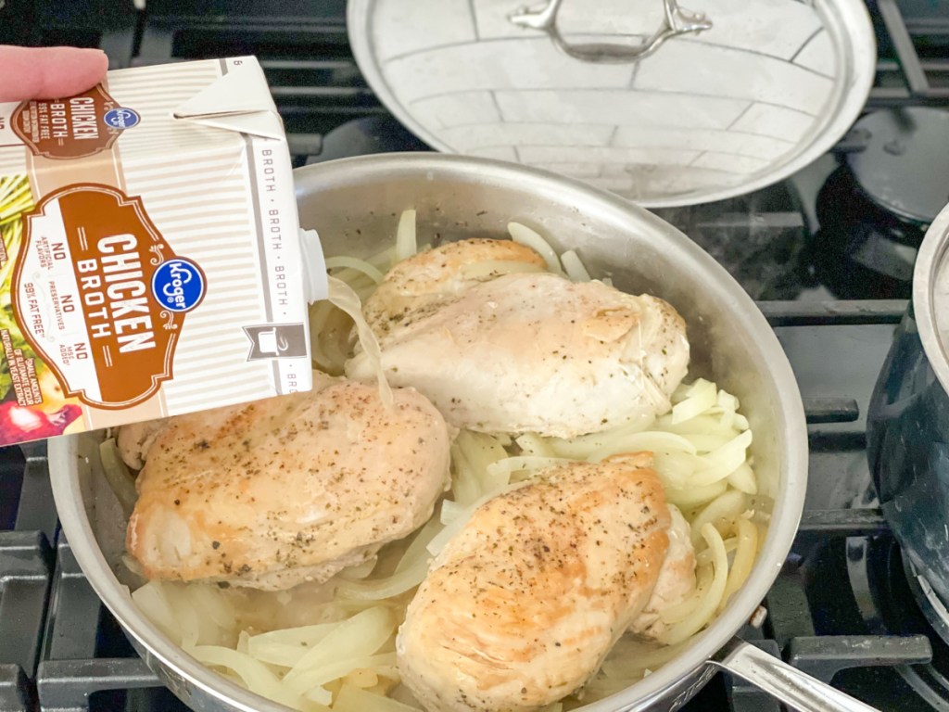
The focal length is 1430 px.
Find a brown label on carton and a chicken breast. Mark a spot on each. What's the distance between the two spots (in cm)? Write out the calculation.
Brown label on carton: pixel (102, 293), depth ≈ 47.8 cm
Chicken breast: pixel (522, 346), depth ≈ 60.7 cm
Difference across the image ≈ 14.6 cm
Depth difference = 60.7 − 47.8 = 12.9 cm
Distance = √(difference across the image² + depth difference²) = √(14.6² + 12.9²) = 19.5 cm
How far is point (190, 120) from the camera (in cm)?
48.0
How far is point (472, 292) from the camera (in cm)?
63.7
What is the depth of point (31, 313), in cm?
47.5
